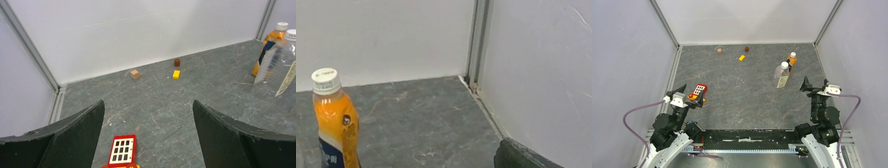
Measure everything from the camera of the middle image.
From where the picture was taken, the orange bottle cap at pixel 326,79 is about 37.6 cm away.
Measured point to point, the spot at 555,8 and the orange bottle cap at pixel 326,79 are 33.9 cm apart.
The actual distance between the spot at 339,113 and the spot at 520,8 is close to 37.7 cm.
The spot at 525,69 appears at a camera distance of 63.2 cm.
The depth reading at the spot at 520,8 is 63.3 cm.
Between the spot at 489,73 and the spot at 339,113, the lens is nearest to the spot at 339,113.
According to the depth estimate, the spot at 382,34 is 73.7 cm from the camera.
